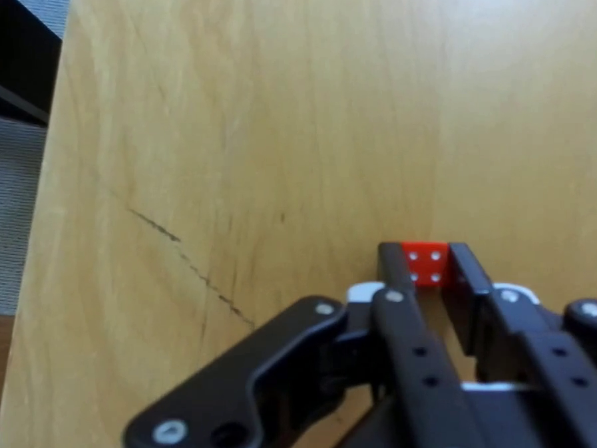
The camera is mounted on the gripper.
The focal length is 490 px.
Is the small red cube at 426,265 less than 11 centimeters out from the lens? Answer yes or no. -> no
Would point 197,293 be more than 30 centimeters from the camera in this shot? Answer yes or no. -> no
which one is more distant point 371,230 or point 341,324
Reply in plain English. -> Point 371,230 is the farther one.
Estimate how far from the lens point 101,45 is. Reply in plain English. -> The depth is 19.0 centimeters.
